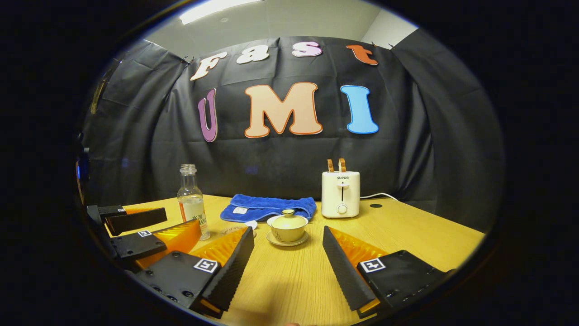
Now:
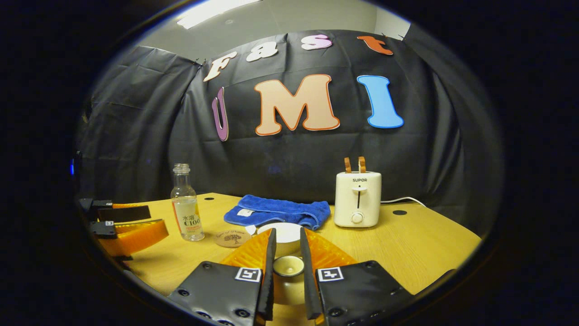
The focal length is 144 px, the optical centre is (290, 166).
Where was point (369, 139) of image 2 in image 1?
[348, 143]
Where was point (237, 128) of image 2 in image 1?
[225, 130]
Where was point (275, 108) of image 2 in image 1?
[264, 113]
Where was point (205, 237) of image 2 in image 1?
[211, 235]
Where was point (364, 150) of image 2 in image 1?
[343, 153]
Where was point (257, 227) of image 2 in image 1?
[257, 222]
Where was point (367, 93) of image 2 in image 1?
[349, 102]
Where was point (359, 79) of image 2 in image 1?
[342, 88]
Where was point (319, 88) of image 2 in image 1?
[305, 95]
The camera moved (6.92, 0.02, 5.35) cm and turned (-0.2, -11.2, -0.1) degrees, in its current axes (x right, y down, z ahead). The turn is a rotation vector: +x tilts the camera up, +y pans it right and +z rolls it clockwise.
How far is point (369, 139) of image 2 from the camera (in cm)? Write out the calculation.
Match in image 1: (348, 143)
Lens distortion: too large to triangulate
Estimated depth ≈ 51.3 cm
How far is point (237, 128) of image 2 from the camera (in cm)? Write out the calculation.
Match in image 1: (225, 130)
Lens distortion: too large to triangulate
Estimated depth ≈ 71.4 cm
